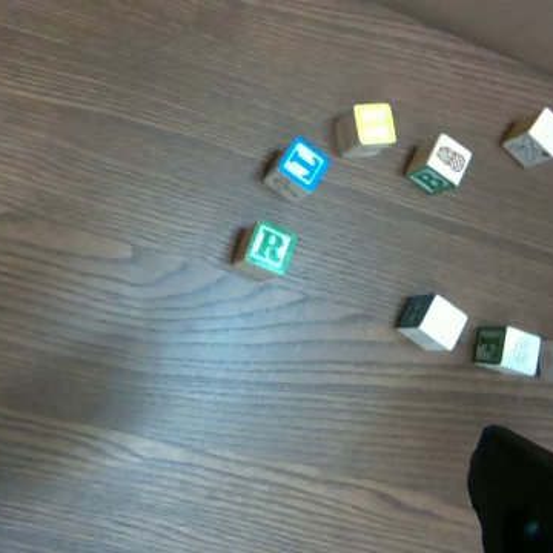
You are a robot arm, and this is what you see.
* **finger alignment to the yellow cube @ <366, 125>:** Right by 12 cm / up by 1 cm.
* **the wooden cube @ <536, 137> depth:** 39 cm.
* **the blue-lettered cube @ <298, 171> side relative to gripper (left/right):** Right.
* **the green-edged cube @ <268, 245> forward offset from the jaw tips along the gripper's pointing direction:** 24 cm.
* **required lateral move for the green-edged cube @ <268, 245>:** Right.
